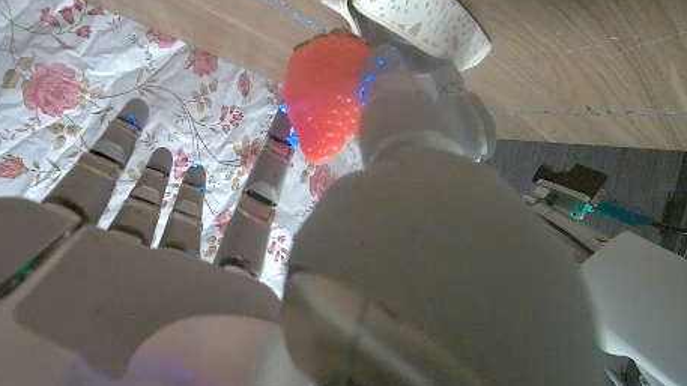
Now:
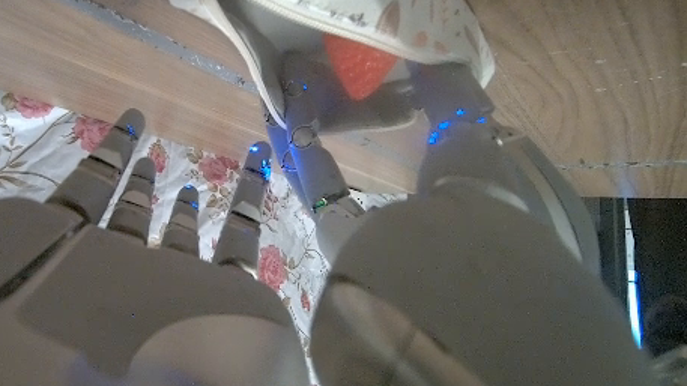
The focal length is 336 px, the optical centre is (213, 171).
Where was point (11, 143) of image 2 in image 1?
[149, 65]
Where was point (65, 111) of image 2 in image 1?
[183, 44]
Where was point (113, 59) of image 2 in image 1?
[240, 12]
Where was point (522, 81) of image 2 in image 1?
[514, 42]
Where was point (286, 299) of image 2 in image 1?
hidden
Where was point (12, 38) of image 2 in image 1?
out of view
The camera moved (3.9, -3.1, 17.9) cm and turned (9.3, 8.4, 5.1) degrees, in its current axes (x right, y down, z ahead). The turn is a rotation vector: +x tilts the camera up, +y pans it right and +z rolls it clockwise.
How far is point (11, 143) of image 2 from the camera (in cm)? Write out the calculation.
Match in image 1: (149, 65)
Lens distortion: small, but non-square pixels can throw off triangulation
Depth ≈ 41.3 cm
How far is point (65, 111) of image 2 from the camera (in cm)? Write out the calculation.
Match in image 1: (183, 44)
Lens distortion: small, but non-square pixels can throw off triangulation
Depth ≈ 45.0 cm
